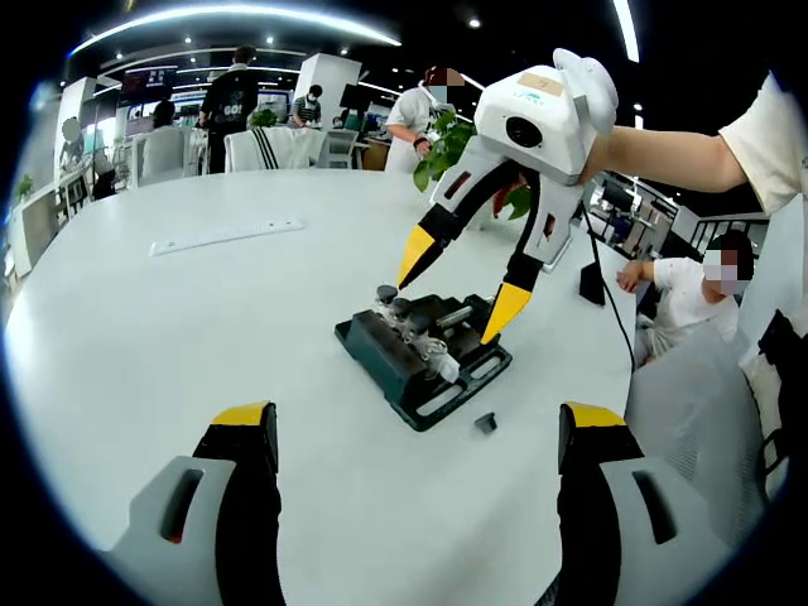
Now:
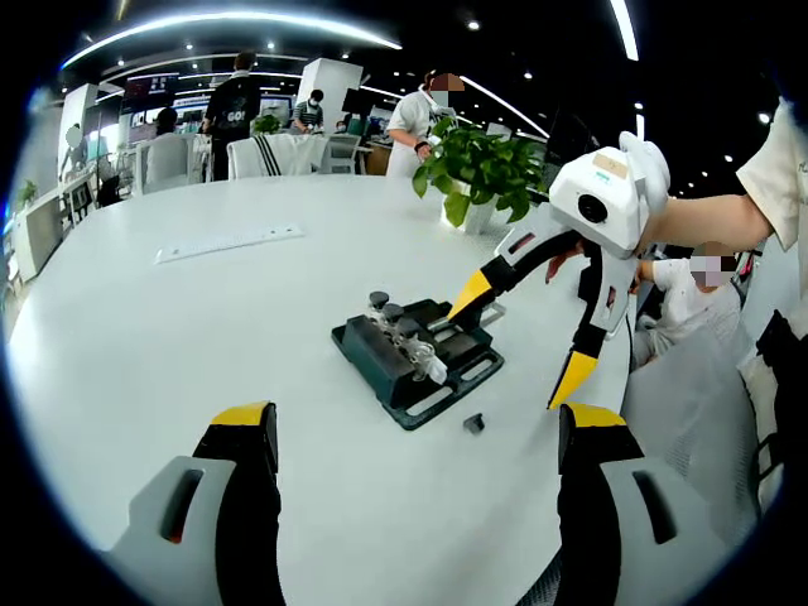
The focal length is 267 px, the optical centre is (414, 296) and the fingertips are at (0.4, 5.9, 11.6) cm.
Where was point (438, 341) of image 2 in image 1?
[448, 338]
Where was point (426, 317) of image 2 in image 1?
[433, 313]
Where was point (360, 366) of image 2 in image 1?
[366, 364]
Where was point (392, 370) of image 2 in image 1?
[402, 368]
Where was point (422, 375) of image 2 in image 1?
[433, 373]
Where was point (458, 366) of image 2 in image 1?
[468, 364]
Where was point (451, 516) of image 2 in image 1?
[456, 518]
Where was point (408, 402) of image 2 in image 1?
[418, 401]
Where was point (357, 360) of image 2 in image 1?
[364, 357]
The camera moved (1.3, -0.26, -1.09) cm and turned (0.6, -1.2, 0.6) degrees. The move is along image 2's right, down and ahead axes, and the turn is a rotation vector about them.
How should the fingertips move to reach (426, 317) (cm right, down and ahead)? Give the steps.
Match in image 1: (433, 313)
Lens distortion: small
Without the rotation = (433, 313) rotated by (-0.6, 1.2, -0.6) degrees = (439, 316)
Disparity in x = 439 - 426 = 13 px
Pixels from centre = 439 - 414 = 25 px
Depth = (focal length * move right - pixels from centre * move ahead) / disparity = (267 * 1.3 - 25 * (-1.09)) / 13 = (347.1 - (-27.25)) / 13 = 374.35 / 13 = 28.8 cm
Right of the camera = (x - centre x) * depth / focal length = (426 - 414) * 28.8 / 267 = 1.3 cm
Down from the camera = (y - centre y) * depth / focal length = (317 - 296) * 28.8 / 267 = 2.3 cm
From the fingertips = (right, down, depth) - fingertips = (1.3, 2.3, 28.8) - (0.4, 5.9, 11.6) = (0.9, -3.6, 17.2) cm
Between the fingers? no
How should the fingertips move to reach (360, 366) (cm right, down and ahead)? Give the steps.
Match in image 1: (366, 364)
Lens distortion: too large to triangulate
Estimated depth: about 23.1 cm
Right of the camera: about -4.8 cm
Down from the camera: about 6.3 cm
From the fingertips = (right, down, depth) - fingertips = (-4.8, 6.3, 23.1) - (0.4, 5.9, 11.6) = (-5.2, 0.4, 11.5) cm
Between the fingers? no
